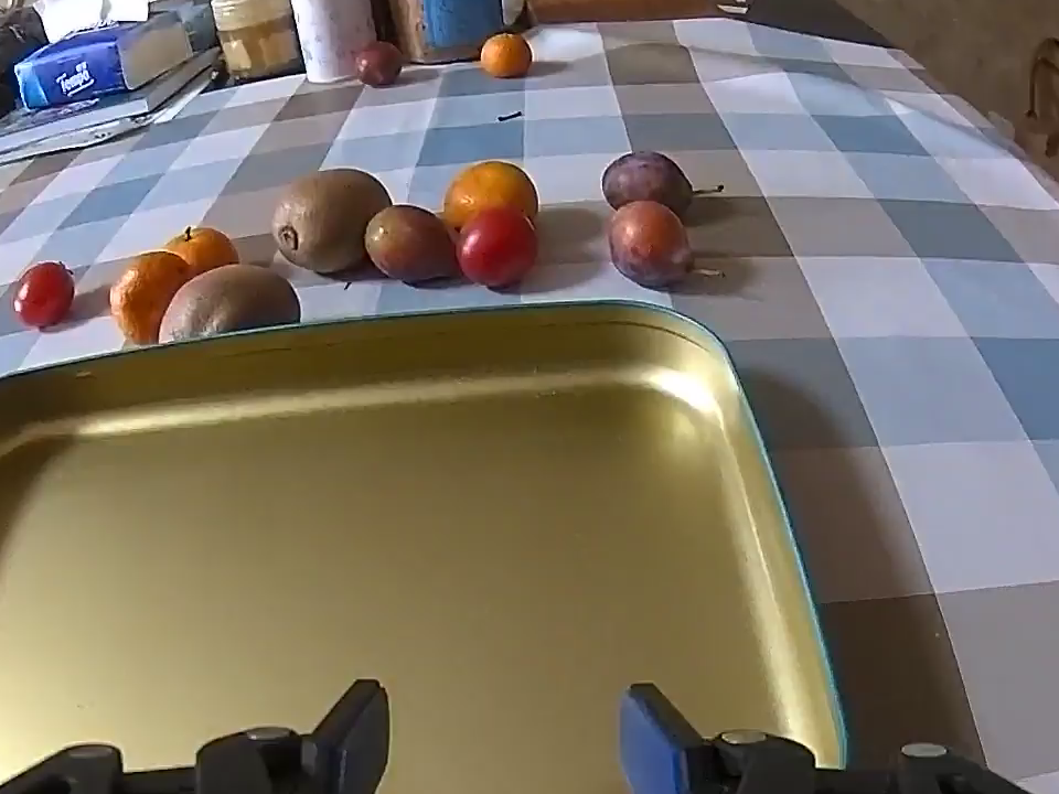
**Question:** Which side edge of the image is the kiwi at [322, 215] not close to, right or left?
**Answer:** Right.

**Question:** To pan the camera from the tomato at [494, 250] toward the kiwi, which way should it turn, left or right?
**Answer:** Left.

